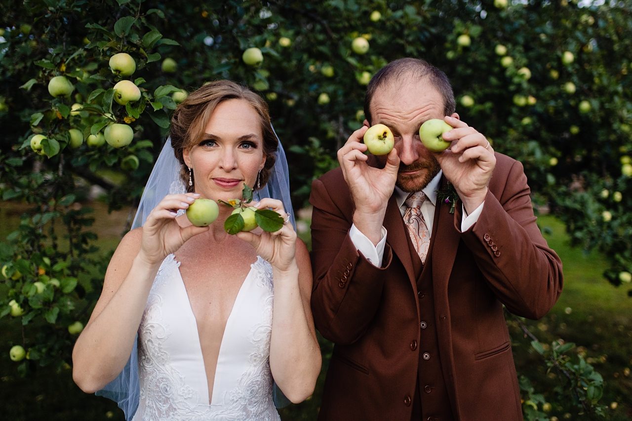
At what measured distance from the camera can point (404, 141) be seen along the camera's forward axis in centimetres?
175

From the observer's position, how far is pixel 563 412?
384cm

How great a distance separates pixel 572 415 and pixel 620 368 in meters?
1.20

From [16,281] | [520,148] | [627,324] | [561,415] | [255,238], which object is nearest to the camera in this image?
[255,238]

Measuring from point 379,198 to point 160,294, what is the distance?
0.96 meters

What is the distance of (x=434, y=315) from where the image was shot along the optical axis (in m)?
1.64

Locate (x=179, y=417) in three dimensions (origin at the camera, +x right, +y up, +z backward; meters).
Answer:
(-0.55, -0.83, -1.80)

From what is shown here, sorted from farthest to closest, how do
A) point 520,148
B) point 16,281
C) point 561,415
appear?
point 561,415 > point 520,148 > point 16,281

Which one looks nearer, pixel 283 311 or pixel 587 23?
pixel 283 311

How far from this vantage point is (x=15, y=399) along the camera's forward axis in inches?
156

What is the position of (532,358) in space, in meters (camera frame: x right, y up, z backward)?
(2.38, -1.62, -4.91)

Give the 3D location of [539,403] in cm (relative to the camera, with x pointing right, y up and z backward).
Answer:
(133, -115, -267)

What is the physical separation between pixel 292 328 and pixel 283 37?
235 centimetres

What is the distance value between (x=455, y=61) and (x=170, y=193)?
2.88 metres

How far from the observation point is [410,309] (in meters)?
1.65

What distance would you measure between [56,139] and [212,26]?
1.85 metres

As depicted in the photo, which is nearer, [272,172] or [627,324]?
[272,172]

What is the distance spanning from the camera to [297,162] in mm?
3973

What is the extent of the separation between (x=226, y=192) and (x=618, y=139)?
119 inches

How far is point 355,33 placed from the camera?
293 centimetres

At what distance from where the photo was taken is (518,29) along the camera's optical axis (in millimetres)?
3363

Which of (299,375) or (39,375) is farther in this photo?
(39,375)

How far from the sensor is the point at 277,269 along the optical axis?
1.68 meters
